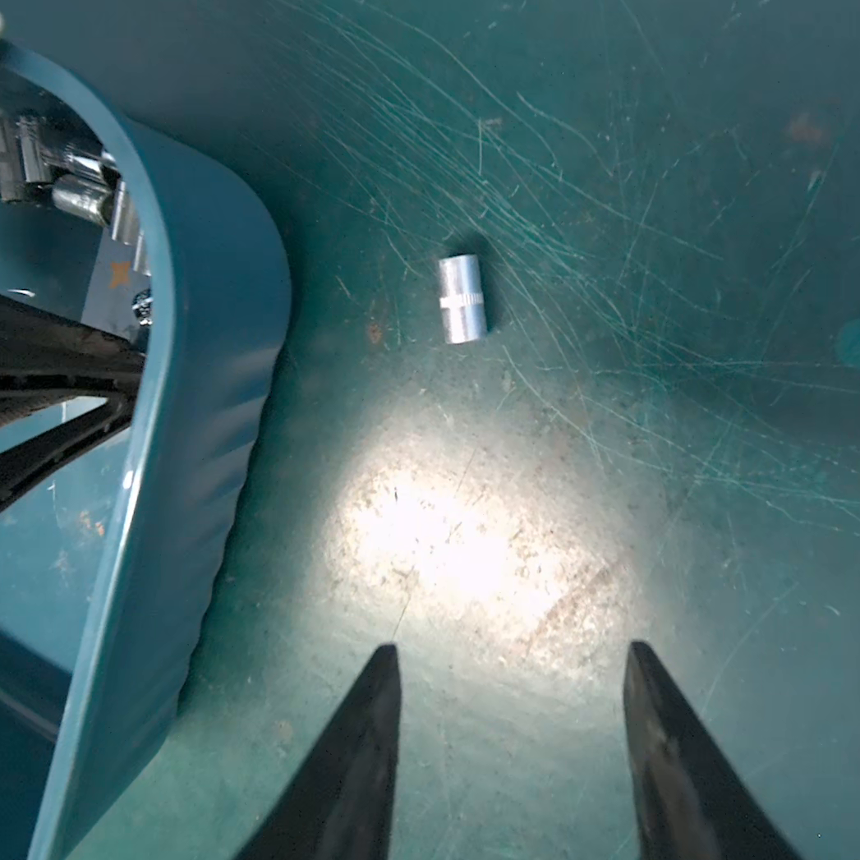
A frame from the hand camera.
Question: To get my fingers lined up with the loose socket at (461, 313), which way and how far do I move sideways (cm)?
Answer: Left: 1.1 centimetres

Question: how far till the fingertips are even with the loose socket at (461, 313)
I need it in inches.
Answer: 3.4 inches

